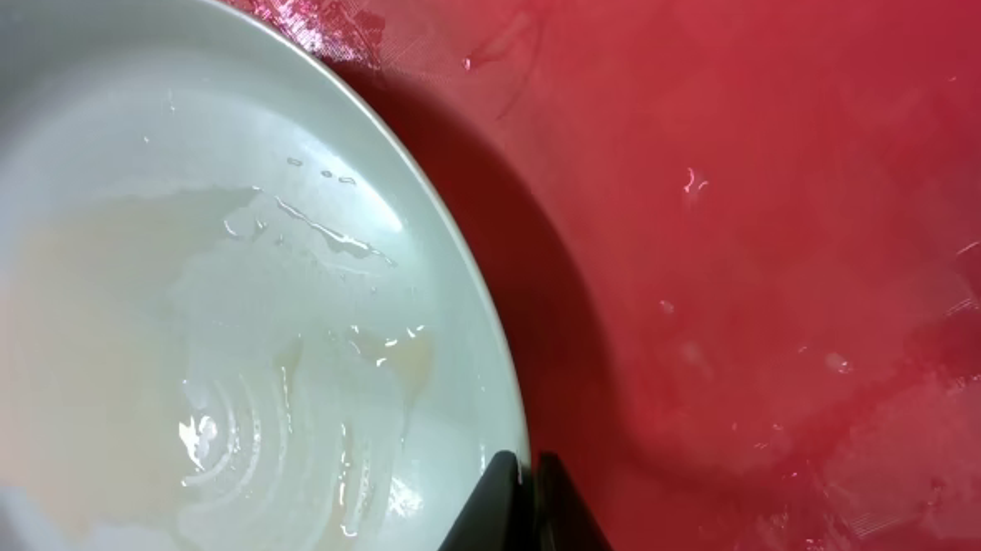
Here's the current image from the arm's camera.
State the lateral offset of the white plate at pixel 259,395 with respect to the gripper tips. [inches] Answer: 2.3in left
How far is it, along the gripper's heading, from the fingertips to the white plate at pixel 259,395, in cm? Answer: 2.5cm
